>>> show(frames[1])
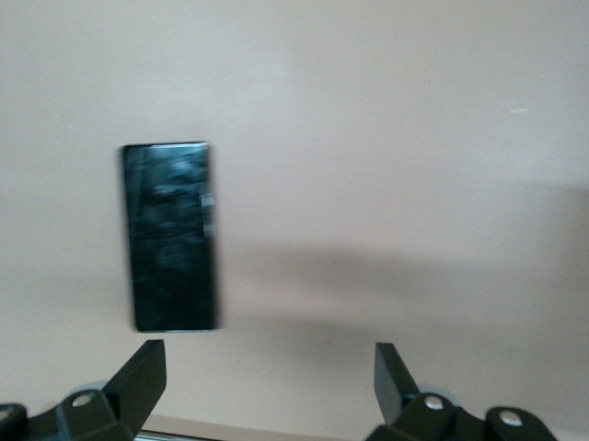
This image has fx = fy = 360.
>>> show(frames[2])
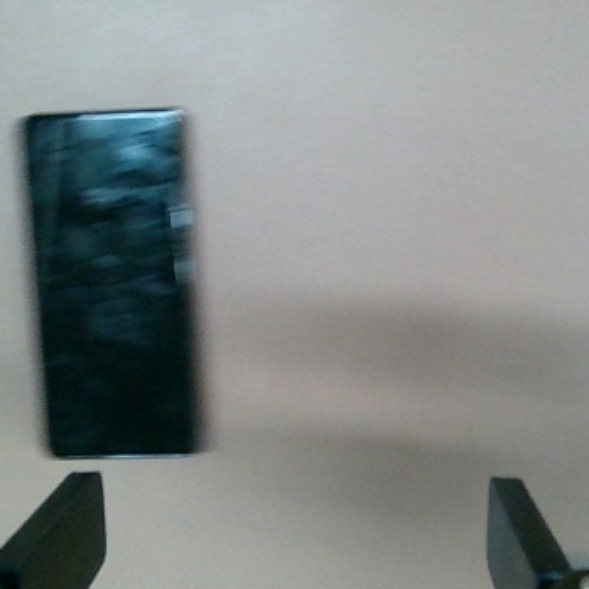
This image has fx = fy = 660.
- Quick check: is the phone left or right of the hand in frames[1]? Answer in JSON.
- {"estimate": "left"}
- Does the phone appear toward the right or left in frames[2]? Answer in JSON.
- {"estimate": "left"}
